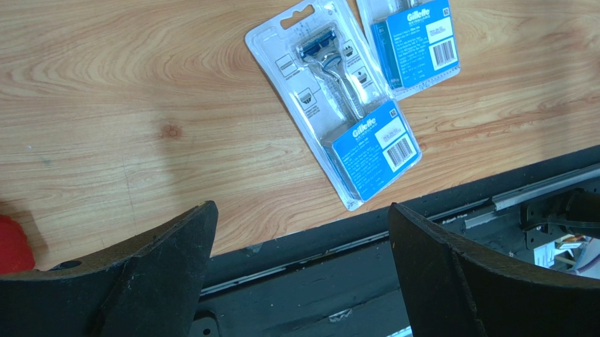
### Would the pack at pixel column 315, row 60 have to shift right in the image to move horizontally toward the barcode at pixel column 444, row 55?
Yes

### From the camera's view, which of the two is not the rightmost: the barcode or the pack?
The pack

